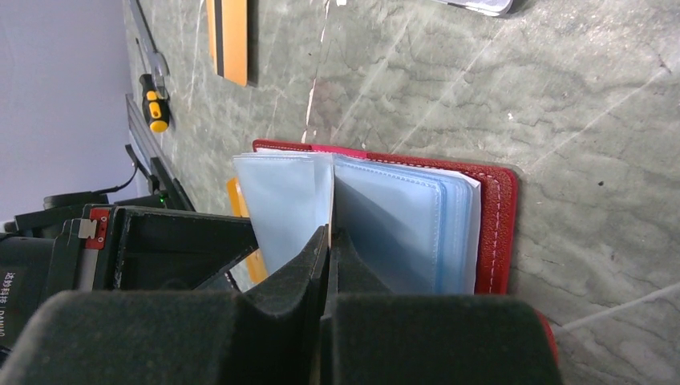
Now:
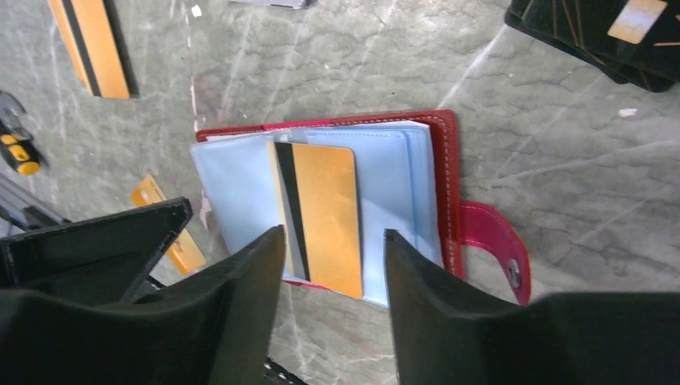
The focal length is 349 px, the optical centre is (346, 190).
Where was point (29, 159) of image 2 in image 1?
[160, 117]
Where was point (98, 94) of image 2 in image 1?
[221, 73]
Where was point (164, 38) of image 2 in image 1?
[297, 27]
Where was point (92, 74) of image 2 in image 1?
[221, 51]
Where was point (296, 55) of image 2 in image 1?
[463, 87]
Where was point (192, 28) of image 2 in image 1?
[331, 19]
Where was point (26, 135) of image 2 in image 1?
[165, 95]
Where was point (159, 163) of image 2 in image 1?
hidden
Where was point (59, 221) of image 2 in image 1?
[172, 179]
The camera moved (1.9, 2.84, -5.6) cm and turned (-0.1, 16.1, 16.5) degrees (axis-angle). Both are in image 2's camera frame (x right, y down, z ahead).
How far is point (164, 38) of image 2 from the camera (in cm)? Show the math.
In image 1: (297, 27)
Lens distortion: small
Corrected for the turn = (297, 27) rotated by (0.1, -16.1, -16.5) degrees = (140, 47)
Parallax in x = 140 - 164 = -24 px
Pixels from centre = 140 - 346 = -206 px
Depth = (focal length × move right - pixels from centre × move ahead) / parallax = (349 × 1.9 - (-206) × (-5.6)) / (-24) = (663.1 - 1153.6) / (-24) = -490.5 / (-24) = 20.4 cm
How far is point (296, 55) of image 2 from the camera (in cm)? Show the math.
In image 1: (463, 87)
Lens distortion: small
Corrected for the turn = (463, 87) rotated by (0.1, -16.1, -16.5) degrees = (330, 76)
Parallax in x = 330 - 296 = 34 px
Pixels from centre = 330 - 346 = -16 px
Depth = (focal length × move right - pixels from centre × move ahead) / parallax = (349 × 1.9 - (-16) × (-5.6)) / 34 = (663.1 - 89.6) / 34 = 573.5 / 34 = 16.9 cm
